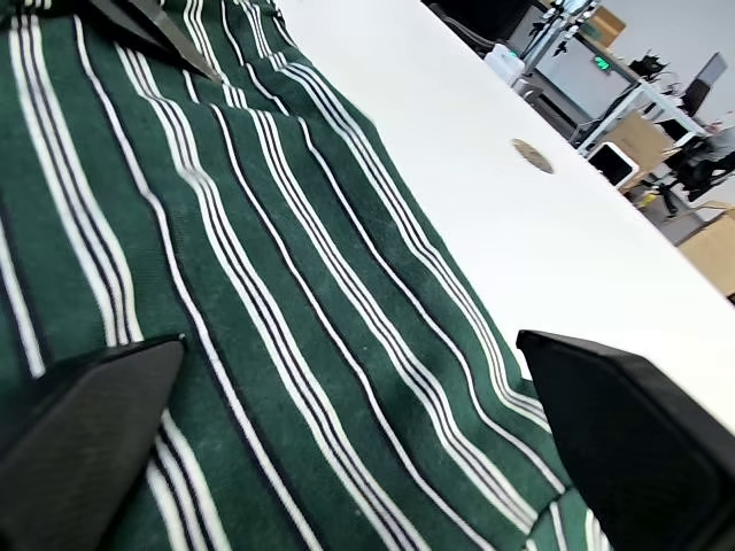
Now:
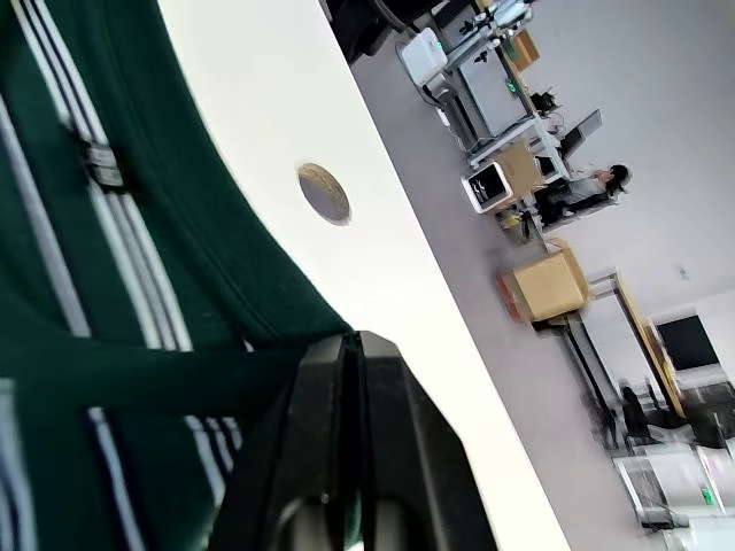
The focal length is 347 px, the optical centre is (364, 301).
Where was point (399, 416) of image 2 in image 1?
on the gripper
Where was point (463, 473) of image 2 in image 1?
on the gripper
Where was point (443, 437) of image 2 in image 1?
on the gripper
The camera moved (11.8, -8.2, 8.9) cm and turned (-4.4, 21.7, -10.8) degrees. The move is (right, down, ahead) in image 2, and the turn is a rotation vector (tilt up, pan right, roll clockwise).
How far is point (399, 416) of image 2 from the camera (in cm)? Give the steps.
Same point in image 1: it moves with the camera, so can't triangulate
Depth by eye ≈ 6.4 cm
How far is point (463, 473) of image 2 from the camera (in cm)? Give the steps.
Same point in image 1: it moves with the camera, so can't triangulate
Depth by eye ≈ 5.8 cm
